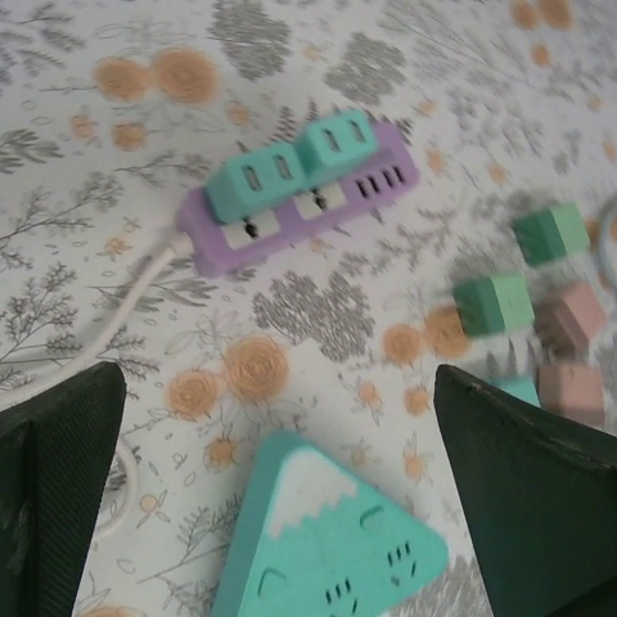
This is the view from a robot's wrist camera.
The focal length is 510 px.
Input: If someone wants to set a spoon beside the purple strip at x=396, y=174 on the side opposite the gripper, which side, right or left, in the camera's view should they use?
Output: right
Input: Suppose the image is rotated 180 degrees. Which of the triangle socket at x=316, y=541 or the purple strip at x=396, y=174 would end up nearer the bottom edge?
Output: the purple strip
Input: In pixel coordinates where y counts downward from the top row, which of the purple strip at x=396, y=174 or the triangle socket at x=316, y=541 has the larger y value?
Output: the triangle socket
